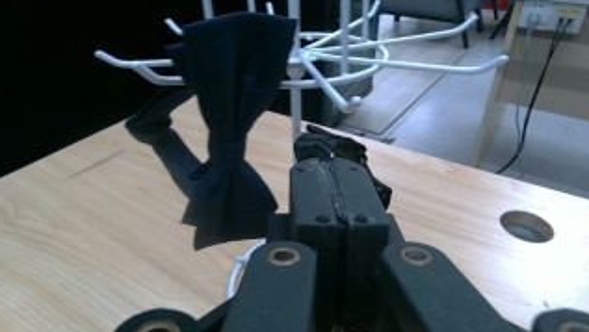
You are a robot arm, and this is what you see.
* **camera-to-spot at (405, 138) distance (cm):** 184
* **the spot at (547, 180) distance to camera (cm):** 161
* **which nearer the spot at (359, 310) vs the spot at (396, 191):** spot at (359, 310)
* **depth at the spot at (539, 12) (cm):** 122
* **point-to-point distance the spot at (28, 221)–the spot at (396, 191) (cm):** 39
* **the spot at (28, 221) camera depth (cm):** 42
* **the spot at (196, 114) distance from viewpoint (cm):** 63
